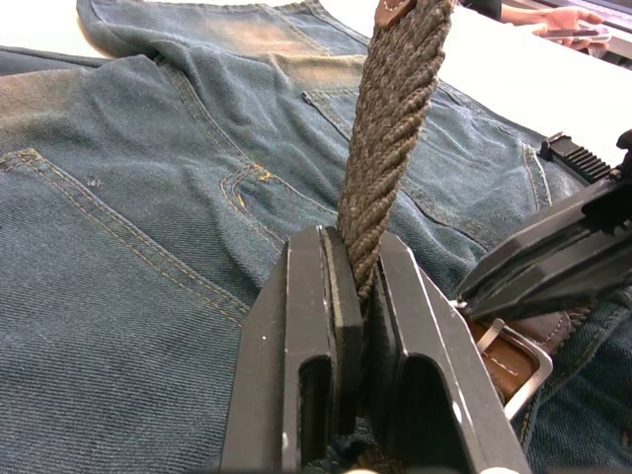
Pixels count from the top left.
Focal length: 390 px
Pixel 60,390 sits 12 cm from the camera.
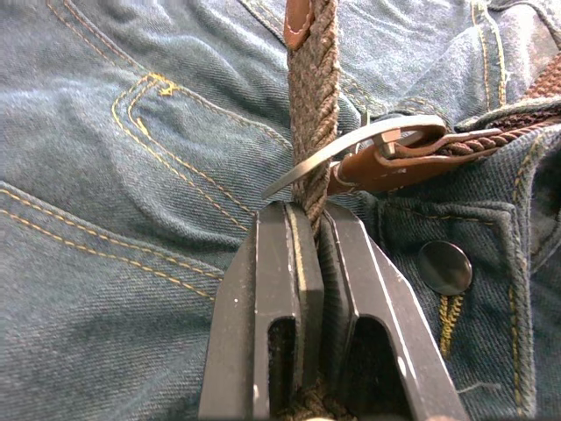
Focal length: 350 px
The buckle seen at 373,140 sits 8 cm from the camera.
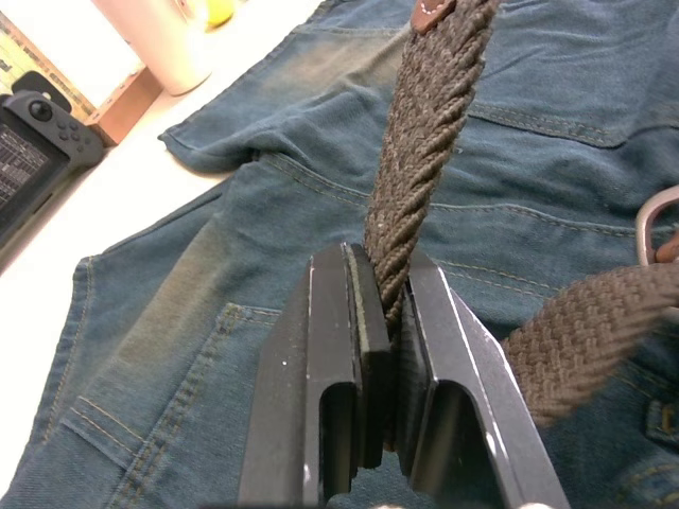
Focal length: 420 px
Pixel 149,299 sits 30 cm from the camera.
